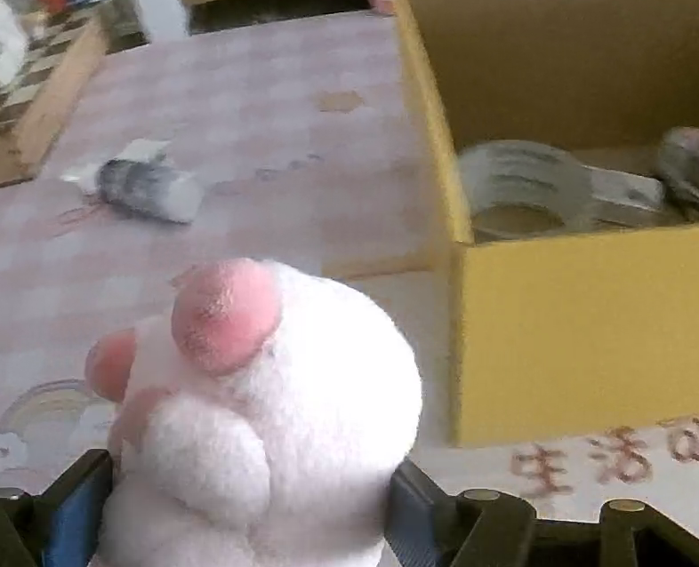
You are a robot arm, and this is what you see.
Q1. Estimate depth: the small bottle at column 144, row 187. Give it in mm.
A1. About 405mm.

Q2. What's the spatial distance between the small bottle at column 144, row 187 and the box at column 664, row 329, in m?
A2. That's roughly 0.314m.

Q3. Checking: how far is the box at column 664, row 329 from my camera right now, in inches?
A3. Depth: 9.0in.

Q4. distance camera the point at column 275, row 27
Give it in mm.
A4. Its depth is about 630mm.

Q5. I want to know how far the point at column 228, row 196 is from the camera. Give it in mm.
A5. Maybe 435mm.

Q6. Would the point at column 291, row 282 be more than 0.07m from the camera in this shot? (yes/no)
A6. yes

